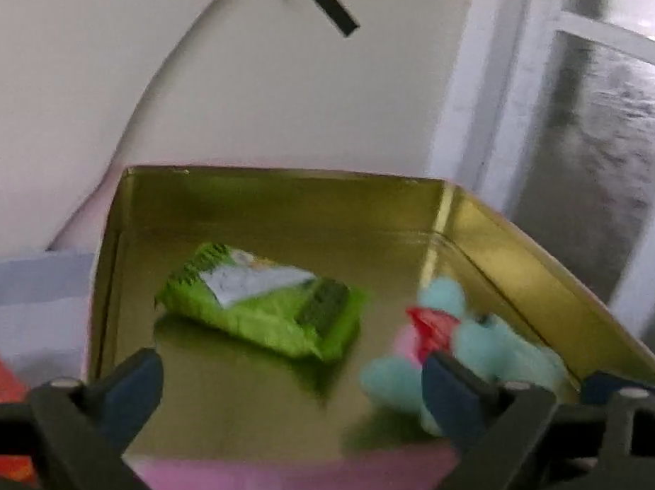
Operator: Would a gripper moving from the green packet at <265, 312> to the light-blue plush toy at <488, 340> need to go rightward in the frame?
Robot: Yes.
Operator: Suppose you trimmed away the right half of the picture. Would most of the open tin at <551, 269> remain?
Robot: No.
Operator: In which direction, rightward or leftward from the camera, would a sideways sweep of the light-blue plush toy at <488, 340> bring it into contact with the green packet at <265, 312>?
Robot: Leftward.
